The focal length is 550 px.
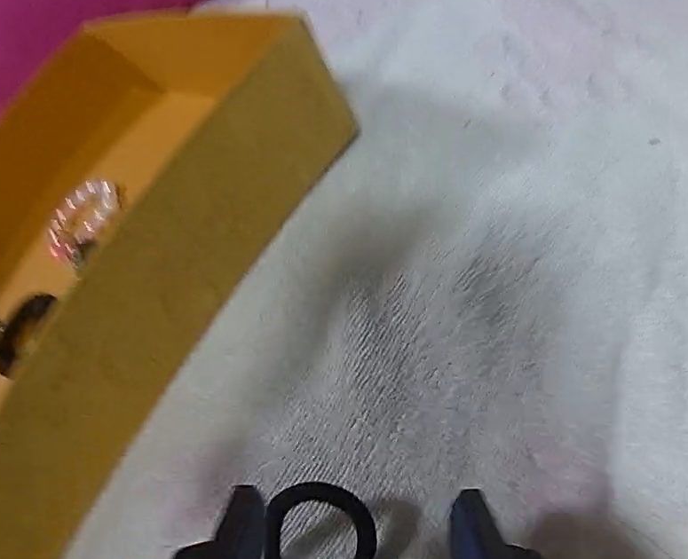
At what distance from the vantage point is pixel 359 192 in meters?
0.218

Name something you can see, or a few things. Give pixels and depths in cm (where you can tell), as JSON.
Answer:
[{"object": "pink bead bracelet", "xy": [84, 216]}, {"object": "orange box", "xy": [172, 229], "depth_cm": 17.8}, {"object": "white cloth", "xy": [652, 219], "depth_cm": 18.1}]

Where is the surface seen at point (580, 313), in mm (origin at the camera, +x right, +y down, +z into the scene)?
(76, 9, 164)

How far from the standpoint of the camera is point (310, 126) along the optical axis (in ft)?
0.696

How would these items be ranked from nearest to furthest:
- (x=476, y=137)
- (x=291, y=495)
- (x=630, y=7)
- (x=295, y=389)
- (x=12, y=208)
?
(x=291, y=495)
(x=295, y=389)
(x=476, y=137)
(x=630, y=7)
(x=12, y=208)

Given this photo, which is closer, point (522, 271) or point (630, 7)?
point (522, 271)

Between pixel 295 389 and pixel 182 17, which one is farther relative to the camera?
pixel 182 17

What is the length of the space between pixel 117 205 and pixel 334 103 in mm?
125

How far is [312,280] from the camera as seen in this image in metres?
0.199

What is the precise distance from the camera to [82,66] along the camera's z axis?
0.999ft

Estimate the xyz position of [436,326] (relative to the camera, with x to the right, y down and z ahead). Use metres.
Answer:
(0.030, 0.015, 0.174)

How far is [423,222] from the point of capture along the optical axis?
0.201 meters

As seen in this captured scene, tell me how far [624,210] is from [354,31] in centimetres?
20.0

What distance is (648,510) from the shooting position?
0.122 meters

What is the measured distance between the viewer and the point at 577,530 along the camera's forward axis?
12.6 cm

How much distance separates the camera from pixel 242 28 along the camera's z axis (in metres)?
0.213

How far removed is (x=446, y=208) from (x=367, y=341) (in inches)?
2.43

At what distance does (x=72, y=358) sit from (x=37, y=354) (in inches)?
0.53
